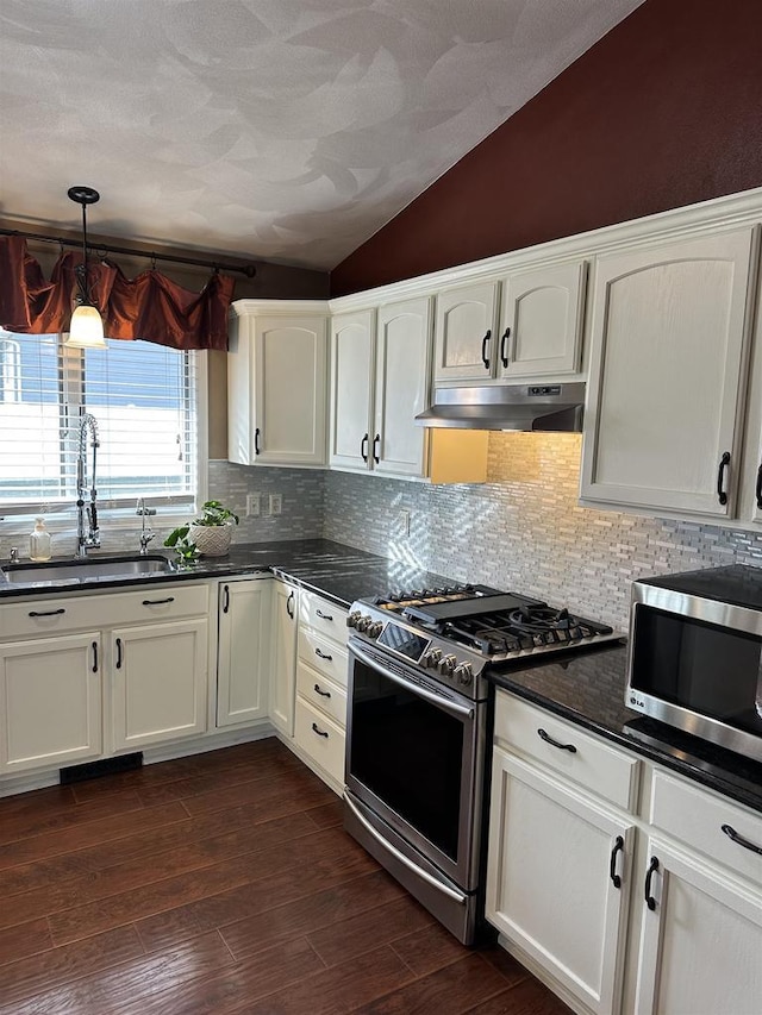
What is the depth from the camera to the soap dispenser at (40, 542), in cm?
327.7
